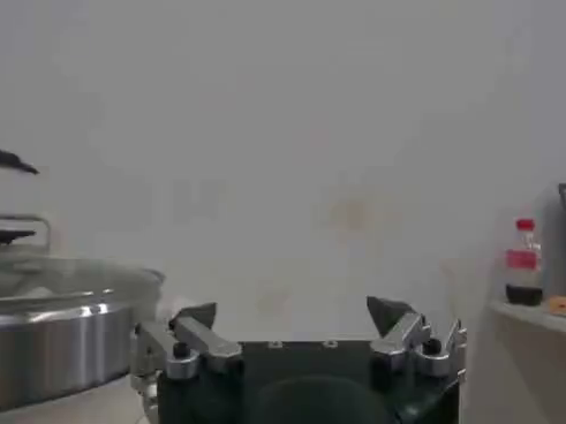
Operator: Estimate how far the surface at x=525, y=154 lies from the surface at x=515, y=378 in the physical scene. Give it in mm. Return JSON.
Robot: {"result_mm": 507}
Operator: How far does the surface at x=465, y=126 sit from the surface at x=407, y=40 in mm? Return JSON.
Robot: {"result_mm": 225}
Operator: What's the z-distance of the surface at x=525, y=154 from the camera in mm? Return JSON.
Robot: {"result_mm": 866}
